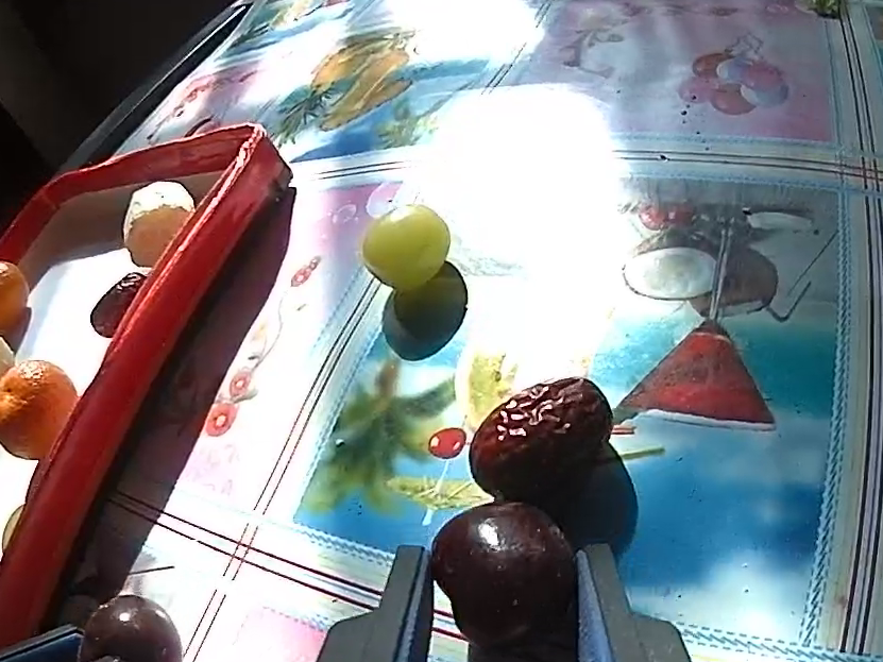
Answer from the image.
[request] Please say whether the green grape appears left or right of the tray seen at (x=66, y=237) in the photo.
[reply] right
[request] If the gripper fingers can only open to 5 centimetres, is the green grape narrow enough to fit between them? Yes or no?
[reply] yes
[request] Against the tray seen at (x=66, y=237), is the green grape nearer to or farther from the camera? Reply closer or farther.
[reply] closer
